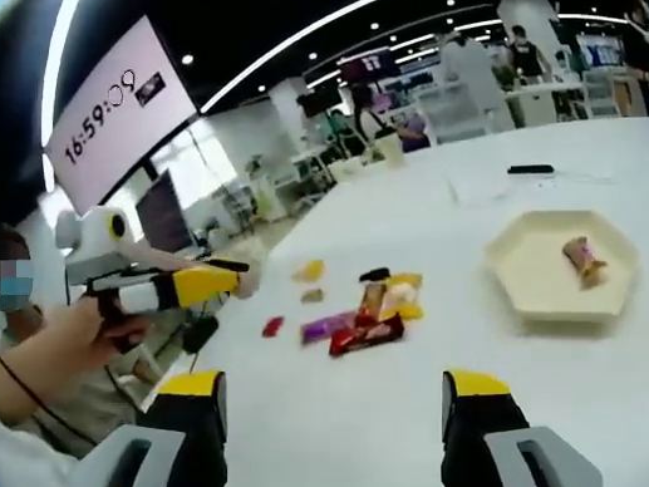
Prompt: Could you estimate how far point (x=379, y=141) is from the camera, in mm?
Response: around 859 mm

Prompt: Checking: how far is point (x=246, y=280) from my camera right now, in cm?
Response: around 19.8 cm

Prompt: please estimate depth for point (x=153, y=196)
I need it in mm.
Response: around 675 mm

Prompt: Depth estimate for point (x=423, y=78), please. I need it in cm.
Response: around 426.0 cm

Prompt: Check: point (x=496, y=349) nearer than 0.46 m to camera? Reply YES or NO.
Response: YES

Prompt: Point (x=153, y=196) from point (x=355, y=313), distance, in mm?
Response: around 690 mm

